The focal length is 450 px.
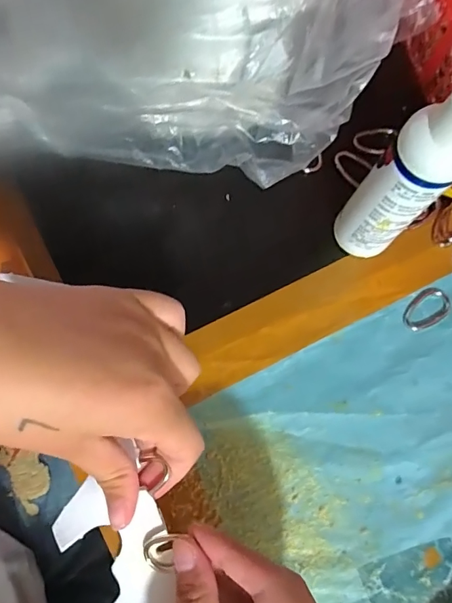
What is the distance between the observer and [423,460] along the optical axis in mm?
278

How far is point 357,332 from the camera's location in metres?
0.306

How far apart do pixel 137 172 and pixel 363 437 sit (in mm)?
233

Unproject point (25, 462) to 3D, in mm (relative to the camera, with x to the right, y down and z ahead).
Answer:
(-167, 135, 340)

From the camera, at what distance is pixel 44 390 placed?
149 mm

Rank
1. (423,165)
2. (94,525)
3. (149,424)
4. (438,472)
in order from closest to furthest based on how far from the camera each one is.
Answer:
(149,424), (94,525), (423,165), (438,472)

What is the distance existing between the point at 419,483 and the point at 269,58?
0.912 feet

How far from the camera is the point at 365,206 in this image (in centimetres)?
29.0

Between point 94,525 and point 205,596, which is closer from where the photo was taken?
point 205,596

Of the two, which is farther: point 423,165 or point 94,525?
point 423,165

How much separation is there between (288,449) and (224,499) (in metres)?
0.050

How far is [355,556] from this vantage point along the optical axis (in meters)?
0.250

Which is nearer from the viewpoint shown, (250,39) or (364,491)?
(364,491)

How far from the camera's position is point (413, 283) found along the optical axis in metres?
0.326

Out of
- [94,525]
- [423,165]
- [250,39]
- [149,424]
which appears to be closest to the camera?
[149,424]

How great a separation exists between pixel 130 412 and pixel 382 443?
182 mm

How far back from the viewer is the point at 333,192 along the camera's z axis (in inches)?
14.13

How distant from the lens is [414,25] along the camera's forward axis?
0.300 meters

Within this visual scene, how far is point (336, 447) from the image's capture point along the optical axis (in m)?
0.273

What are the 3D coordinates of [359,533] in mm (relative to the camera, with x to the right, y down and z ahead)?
(79, 138, 256)

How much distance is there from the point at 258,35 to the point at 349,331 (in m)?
0.187

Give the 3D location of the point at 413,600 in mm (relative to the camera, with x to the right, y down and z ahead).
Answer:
(108, 173, 245)

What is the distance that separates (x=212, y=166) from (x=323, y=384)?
0.154 metres
